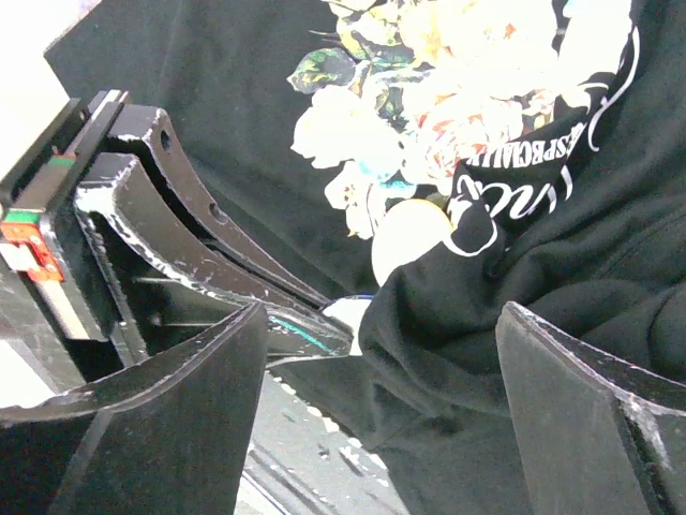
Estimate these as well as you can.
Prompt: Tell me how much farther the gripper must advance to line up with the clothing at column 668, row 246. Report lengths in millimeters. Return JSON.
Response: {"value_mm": 54}

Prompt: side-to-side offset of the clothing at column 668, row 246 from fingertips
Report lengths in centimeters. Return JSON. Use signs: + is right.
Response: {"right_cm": 12.8}

